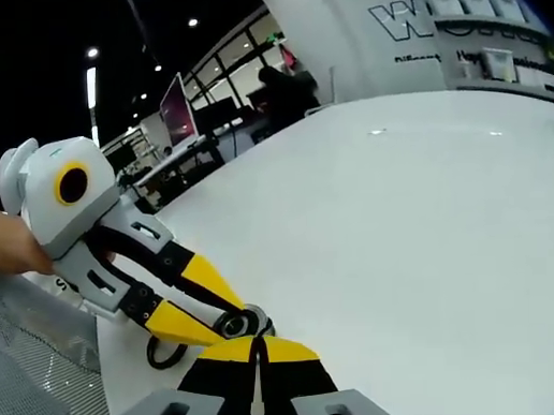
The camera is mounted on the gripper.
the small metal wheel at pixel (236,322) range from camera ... 13.2 cm
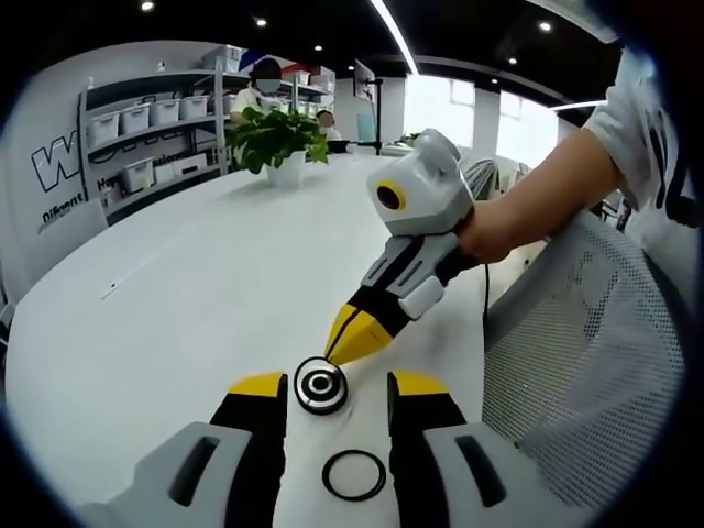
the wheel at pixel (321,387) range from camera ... 16.8 cm
